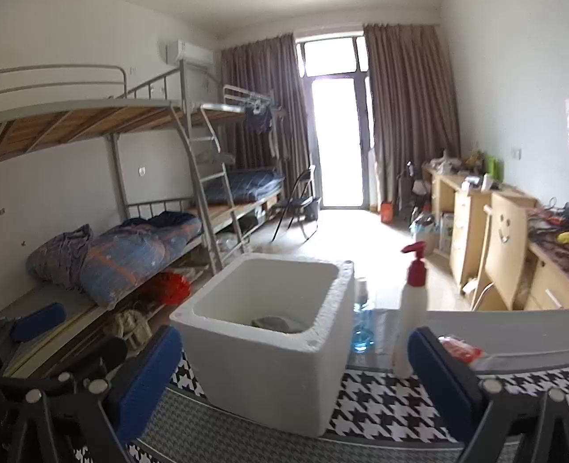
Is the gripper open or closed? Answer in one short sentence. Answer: The gripper is open.
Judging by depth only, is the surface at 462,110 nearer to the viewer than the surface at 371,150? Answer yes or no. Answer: Yes
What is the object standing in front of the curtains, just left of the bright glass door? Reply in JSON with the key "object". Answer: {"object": "chair"}
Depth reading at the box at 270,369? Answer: 0.23 m
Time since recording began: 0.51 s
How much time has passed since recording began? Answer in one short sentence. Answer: 0.51 s have passed since recording began.
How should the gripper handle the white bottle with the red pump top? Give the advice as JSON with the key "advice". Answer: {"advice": "Grip the bottle around its body, keep it upright, and avoid pressing the pump."}
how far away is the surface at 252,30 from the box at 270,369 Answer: 4.46 m
